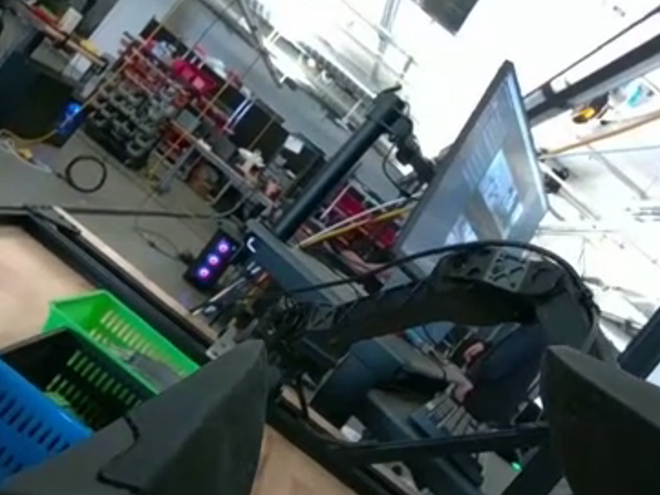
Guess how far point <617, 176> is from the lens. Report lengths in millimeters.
4290
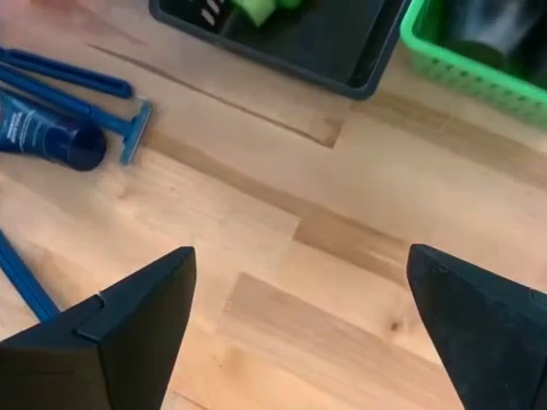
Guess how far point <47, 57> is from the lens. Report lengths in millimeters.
240
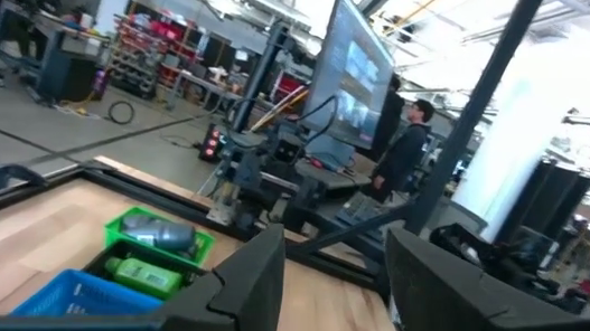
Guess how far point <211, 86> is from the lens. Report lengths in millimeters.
4752
